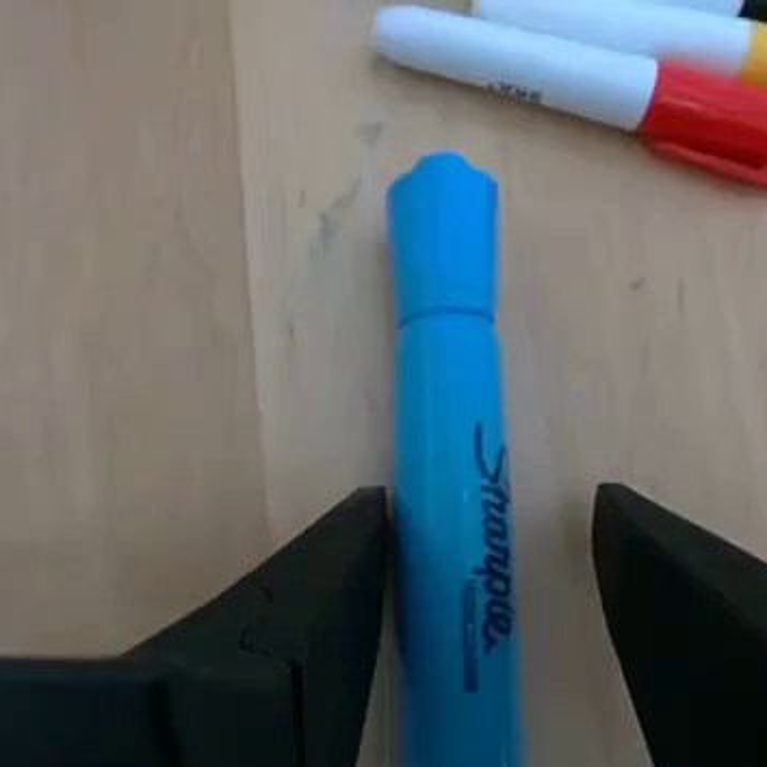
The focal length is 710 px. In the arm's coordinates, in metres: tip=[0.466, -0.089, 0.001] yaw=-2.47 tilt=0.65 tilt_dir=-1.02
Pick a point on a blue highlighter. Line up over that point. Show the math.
Blue highlighter: at (451, 412)
Spot straight below the gripper: (484, 514)
Offset right in the picture ≈ -0.008 m
Offset up in the picture ≈ 0.011 m
Picture right, in the arm's axes = (cos(yaw), sin(yaw)) = (cos(-2.47), sin(-2.47)) = (-0.783, -0.622)
Picture up, in the arm's axes = (-sin(yaw), cos(yaw)) = (0.622, -0.783)
Move = offset right * picture right + offset up * picture up = -0.008 * (-0.783, -0.622) + 0.011 * (0.622, -0.783) = (0.013, -0.004) m
Target = tip + move = (0.466, -0.089) + (0.013, -0.004) = (0.479, -0.093) m
Distance to move = sqrt(0.013^2 + (-0.004)^2) = 0.014 m
Lined up before the move (within 0.02 m)? 0.014 < 0.02, so yes
